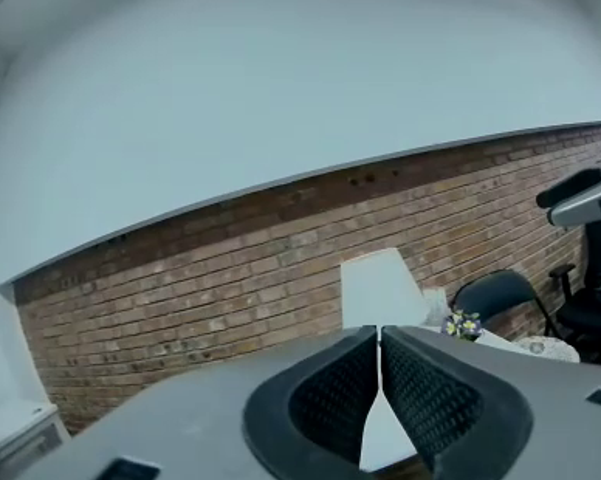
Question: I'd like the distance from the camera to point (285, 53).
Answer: 82.0 centimetres

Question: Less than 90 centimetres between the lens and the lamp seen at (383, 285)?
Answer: yes

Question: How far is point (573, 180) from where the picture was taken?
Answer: 16.5 centimetres

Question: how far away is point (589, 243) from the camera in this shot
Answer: 76.1 centimetres

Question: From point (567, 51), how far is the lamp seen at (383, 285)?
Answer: 229.2 centimetres

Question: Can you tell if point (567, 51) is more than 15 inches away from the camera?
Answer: yes

